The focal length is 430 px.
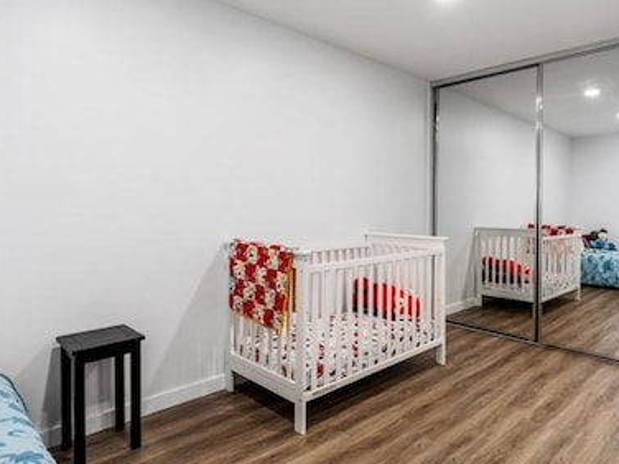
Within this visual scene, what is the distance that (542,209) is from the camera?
369 cm

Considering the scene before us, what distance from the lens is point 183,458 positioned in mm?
2174

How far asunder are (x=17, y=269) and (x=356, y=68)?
9.42ft

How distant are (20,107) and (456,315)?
4102 mm

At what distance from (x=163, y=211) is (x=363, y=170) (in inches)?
72.6

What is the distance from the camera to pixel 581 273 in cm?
409

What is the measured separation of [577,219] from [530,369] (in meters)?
1.50

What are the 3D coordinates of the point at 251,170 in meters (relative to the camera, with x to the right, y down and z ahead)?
(-0.39, -0.43, 3.04)

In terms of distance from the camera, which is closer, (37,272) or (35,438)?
(35,438)

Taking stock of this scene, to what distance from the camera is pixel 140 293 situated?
2610mm

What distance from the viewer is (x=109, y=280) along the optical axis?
2.50 meters

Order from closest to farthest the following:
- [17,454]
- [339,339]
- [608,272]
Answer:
[17,454], [339,339], [608,272]

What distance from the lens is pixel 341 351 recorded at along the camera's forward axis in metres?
2.62

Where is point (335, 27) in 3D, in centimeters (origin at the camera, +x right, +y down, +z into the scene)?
(20, -153, 321)

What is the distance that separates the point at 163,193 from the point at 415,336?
1964 mm

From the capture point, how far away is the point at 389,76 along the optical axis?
4.07m

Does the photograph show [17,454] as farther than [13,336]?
No

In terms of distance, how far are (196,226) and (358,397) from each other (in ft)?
4.98

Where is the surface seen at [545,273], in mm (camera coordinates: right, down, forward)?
(2213, 393, 3837)

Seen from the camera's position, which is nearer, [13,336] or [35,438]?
[35,438]

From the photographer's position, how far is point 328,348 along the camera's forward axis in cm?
257

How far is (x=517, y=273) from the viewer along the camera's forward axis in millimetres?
4224

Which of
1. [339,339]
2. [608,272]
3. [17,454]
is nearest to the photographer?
[17,454]
